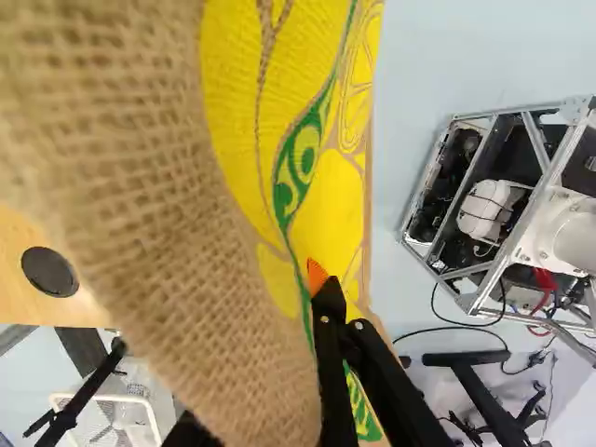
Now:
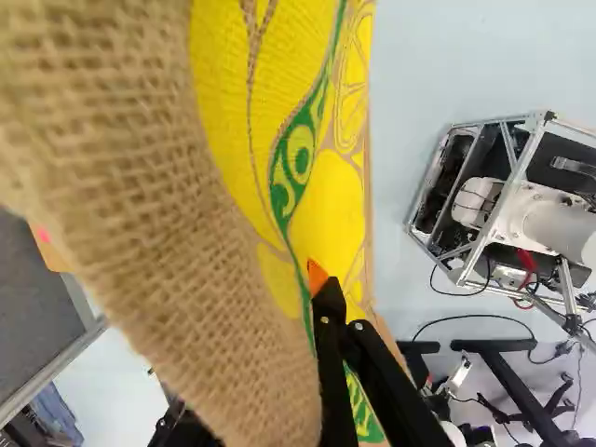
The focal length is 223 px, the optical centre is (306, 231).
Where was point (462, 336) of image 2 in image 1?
[434, 350]
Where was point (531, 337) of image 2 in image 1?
[504, 348]
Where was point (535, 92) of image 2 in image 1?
[518, 83]
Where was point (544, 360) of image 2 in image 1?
[517, 371]
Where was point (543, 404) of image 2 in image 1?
[514, 414]
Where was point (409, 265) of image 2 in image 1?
[377, 276]
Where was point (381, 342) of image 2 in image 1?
on the gripper
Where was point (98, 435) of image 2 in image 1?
out of view
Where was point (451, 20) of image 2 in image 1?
out of view
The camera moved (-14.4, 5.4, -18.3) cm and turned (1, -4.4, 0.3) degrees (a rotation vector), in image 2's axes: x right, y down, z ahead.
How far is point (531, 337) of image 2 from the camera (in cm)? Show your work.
Same point in image 1: (504, 348)
Lens distortion: too large to triangulate
Depth by eye ~ 150.7 cm
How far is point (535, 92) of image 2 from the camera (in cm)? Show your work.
Same point in image 1: (518, 83)
Lens distortion: too large to triangulate
Depth by eye ~ 100.0 cm
